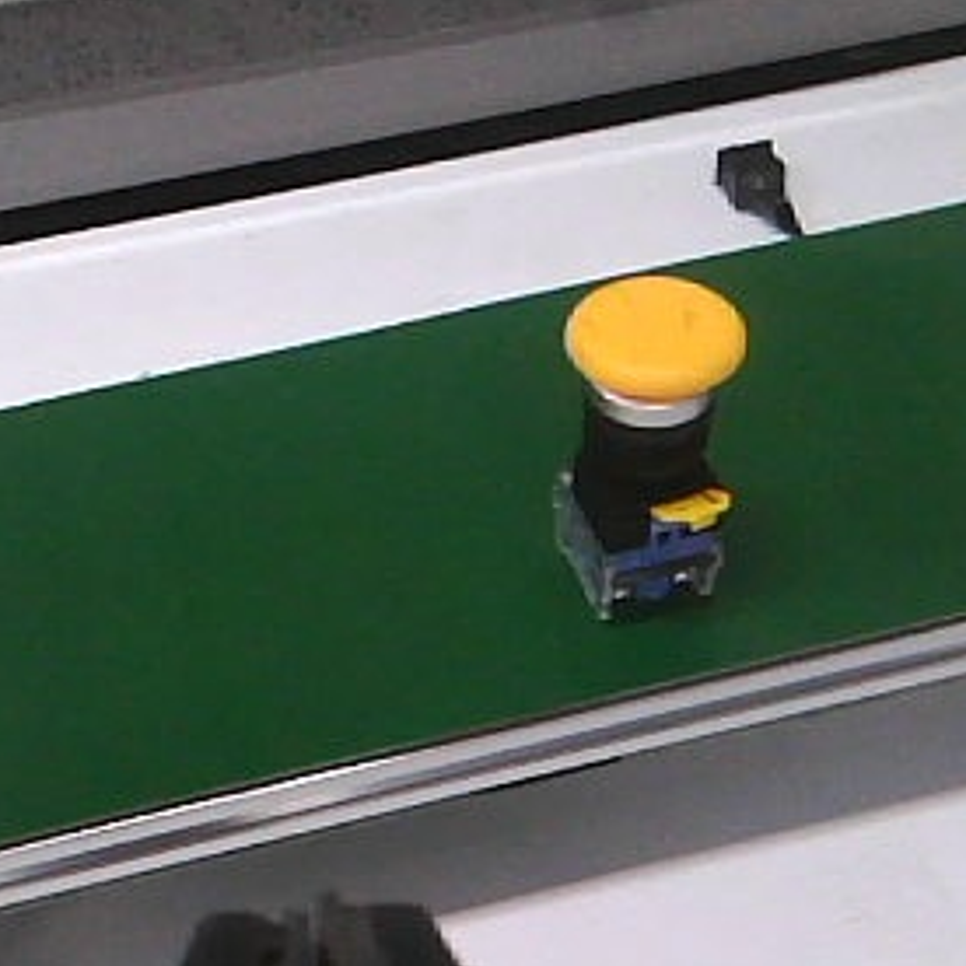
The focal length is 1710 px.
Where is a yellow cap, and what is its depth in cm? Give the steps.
Location: (645, 337)
Edges: (565, 339), (743, 339)
Size in pixels = 743 - 565 = 178 px
Real size ≈ 3.8 cm
Distance from the camera = focal length × real size / size in pixels = 1710 × 3.8 / 178 = 36.5 cm
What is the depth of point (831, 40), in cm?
67.8
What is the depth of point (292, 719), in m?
0.398
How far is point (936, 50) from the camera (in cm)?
69.3
